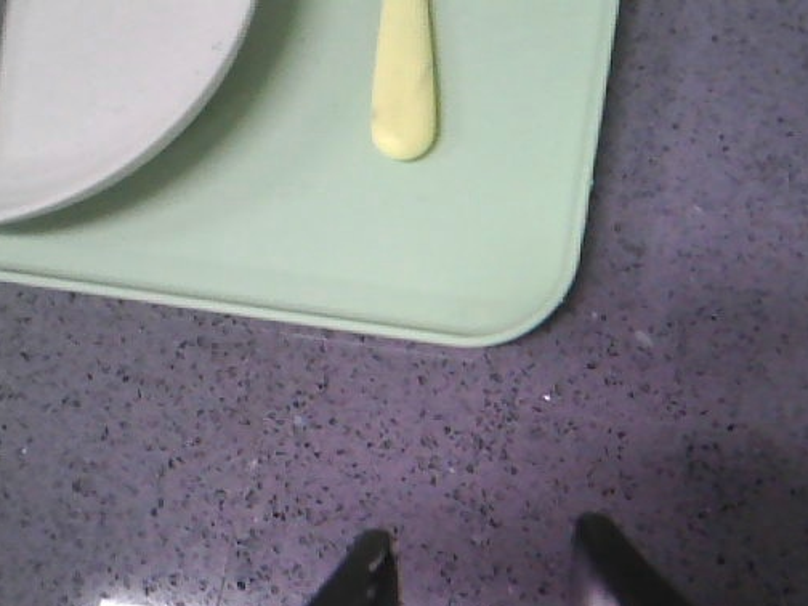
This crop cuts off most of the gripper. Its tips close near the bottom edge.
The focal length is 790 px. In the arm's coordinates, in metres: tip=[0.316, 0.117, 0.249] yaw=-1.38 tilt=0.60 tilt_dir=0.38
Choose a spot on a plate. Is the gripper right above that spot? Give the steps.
Plate: at (98, 80)
Where the gripper would land: (550, 567)
Offset right in the picture ≈ -0.153 m
Offset up in the picture ≈ 0.172 m
Picture right, in the arm's axes = (cos(yaw), sin(yaw)) = (cos(-1.38), sin(-1.38)) = (0.190, -0.982)
Picture up, in the arm's axes = (-sin(yaw), cos(yaw)) = (0.982, 0.190)
Move = offset right * picture right + offset up * picture up = -0.153 * (0.190, -0.982) + 0.172 * (0.982, 0.190) = (0.140, 0.183) m
New position = tip + move = (0.316, 0.117) + (0.140, 0.183) = (0.456, 0.300) m
Length of the move = sqrt(0.140^2 + 0.183^2) = 0.230 m
Lined up (within 0.02 m)? 0.230 >= 0.02, so no
